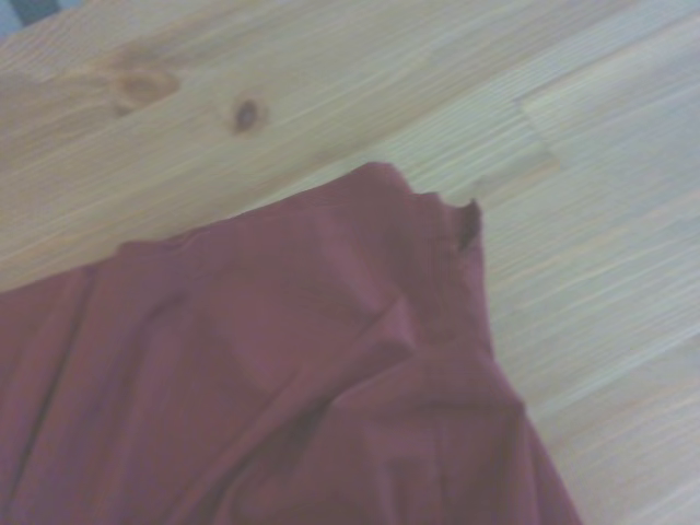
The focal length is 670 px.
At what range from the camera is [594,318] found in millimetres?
304

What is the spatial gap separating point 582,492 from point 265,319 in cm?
15.6

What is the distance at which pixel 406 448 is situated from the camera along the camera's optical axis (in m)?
0.290

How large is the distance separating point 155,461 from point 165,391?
0.031m

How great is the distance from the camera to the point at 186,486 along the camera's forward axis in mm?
295

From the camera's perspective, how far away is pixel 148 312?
320mm

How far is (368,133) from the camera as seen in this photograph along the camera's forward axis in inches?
13.55

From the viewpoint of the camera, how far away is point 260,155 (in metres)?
0.346

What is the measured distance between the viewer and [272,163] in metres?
0.344

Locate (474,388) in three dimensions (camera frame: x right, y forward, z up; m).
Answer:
(0.055, 0.293, -0.054)

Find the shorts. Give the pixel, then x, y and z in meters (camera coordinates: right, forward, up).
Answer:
[329,382], at (-0.008, 0.301, -0.052)

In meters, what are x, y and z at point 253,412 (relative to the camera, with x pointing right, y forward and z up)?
(-0.042, 0.301, -0.066)

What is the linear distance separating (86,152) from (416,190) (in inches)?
6.89

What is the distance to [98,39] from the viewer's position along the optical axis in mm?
383

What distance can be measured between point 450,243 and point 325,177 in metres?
0.073
